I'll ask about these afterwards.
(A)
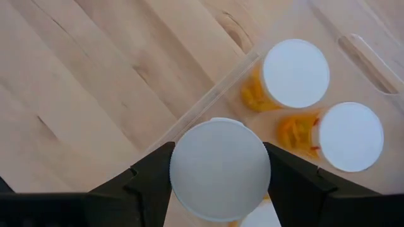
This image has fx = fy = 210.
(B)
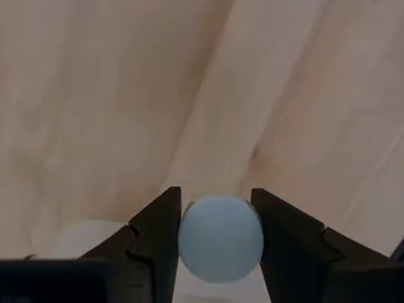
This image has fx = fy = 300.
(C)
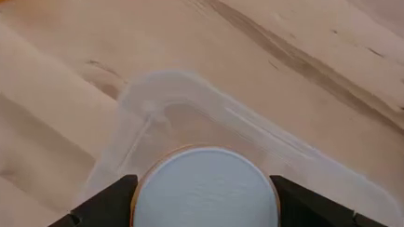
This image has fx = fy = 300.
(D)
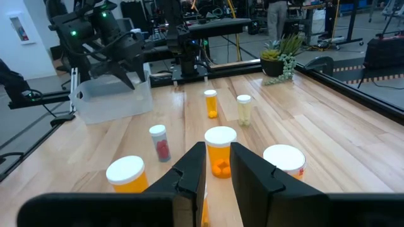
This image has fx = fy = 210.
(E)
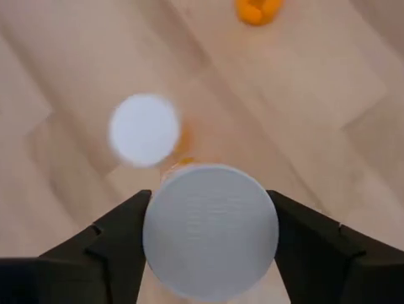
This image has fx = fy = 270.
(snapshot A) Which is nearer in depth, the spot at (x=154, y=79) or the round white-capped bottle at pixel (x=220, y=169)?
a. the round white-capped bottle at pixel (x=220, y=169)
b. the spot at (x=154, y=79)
a

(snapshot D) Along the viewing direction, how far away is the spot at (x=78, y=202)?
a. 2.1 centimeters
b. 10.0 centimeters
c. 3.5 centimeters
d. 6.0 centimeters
c

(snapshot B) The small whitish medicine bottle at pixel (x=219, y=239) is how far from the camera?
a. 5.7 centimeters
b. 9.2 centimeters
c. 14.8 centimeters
b

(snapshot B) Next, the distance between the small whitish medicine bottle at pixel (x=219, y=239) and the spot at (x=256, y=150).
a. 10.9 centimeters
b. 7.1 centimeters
a

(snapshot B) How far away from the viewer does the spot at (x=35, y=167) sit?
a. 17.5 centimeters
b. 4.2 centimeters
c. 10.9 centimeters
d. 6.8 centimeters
a

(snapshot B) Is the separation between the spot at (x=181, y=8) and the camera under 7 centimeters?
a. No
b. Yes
a

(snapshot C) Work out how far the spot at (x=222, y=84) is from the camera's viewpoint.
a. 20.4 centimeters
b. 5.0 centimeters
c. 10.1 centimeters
a

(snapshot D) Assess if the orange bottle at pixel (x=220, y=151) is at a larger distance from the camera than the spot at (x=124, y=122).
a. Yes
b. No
b

